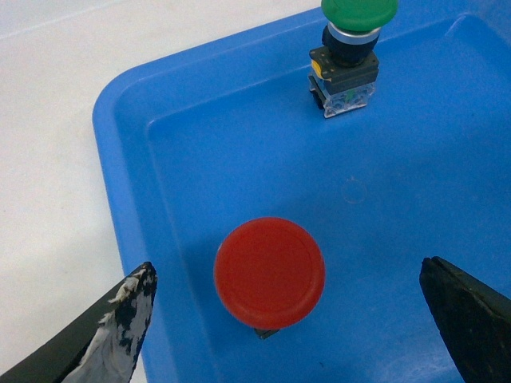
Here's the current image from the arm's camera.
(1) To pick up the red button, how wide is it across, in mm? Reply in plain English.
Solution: Maybe 39 millimetres.
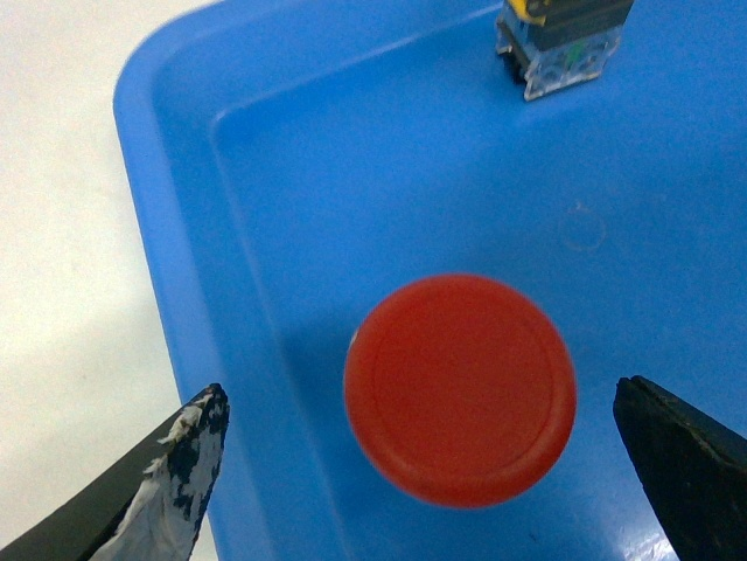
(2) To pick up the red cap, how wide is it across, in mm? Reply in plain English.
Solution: Maybe 39 millimetres.
